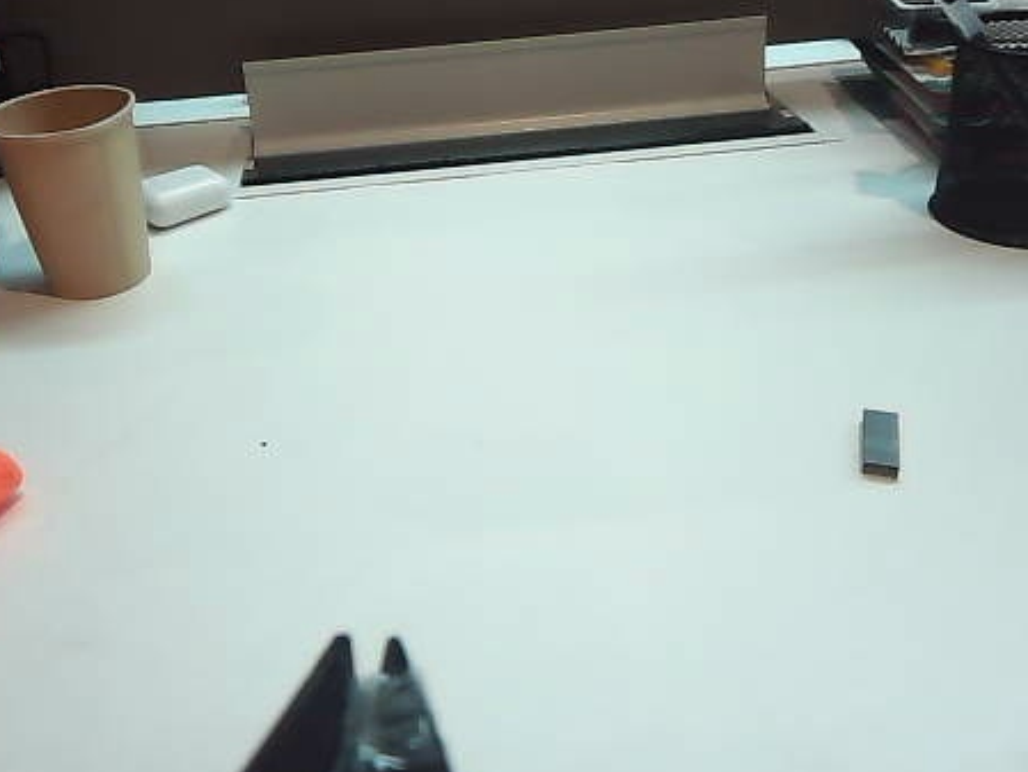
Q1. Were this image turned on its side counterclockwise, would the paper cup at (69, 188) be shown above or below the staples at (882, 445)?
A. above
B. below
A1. B

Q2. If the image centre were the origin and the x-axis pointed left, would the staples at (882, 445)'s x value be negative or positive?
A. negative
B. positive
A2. A

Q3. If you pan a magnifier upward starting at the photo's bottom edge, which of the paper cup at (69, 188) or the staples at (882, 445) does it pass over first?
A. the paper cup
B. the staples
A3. B

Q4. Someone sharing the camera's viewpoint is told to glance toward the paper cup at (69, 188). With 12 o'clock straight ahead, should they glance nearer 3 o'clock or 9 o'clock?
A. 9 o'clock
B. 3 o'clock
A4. A

